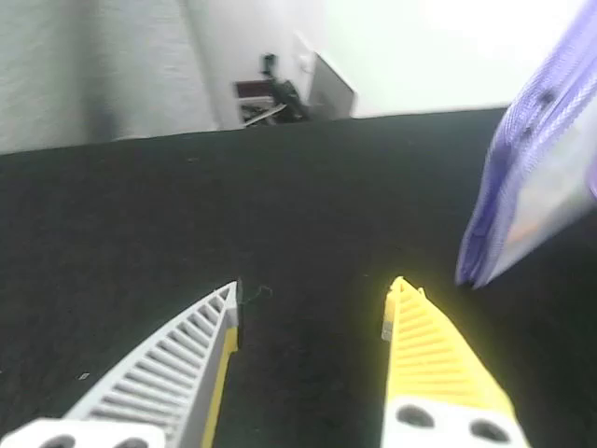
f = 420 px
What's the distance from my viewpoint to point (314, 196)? ~0.394 m
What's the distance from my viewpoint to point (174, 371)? ~0.093 m
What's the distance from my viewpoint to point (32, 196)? ~0.348 m
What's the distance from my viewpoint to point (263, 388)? ~0.264 m
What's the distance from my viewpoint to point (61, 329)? ~0.272 m
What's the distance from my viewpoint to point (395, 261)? ~0.351 m
